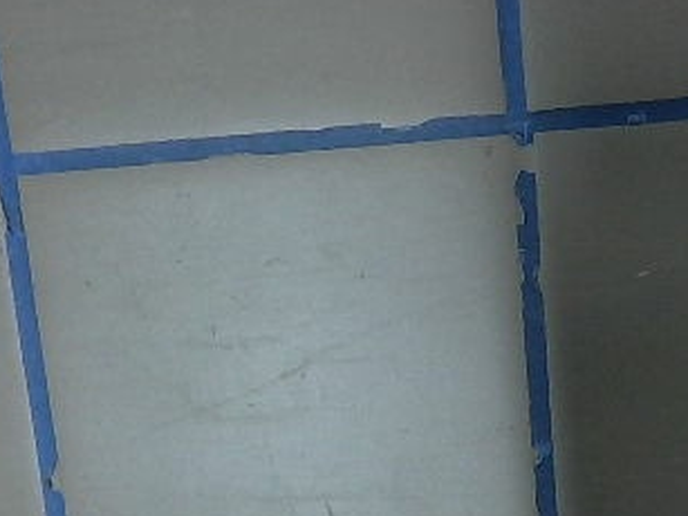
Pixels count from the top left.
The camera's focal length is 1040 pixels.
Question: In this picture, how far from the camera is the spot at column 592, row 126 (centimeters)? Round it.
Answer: 46

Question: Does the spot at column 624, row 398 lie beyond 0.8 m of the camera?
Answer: No

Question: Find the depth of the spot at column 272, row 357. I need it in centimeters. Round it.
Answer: 50

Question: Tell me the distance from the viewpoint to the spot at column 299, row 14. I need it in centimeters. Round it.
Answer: 47

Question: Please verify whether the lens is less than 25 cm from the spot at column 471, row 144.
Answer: No

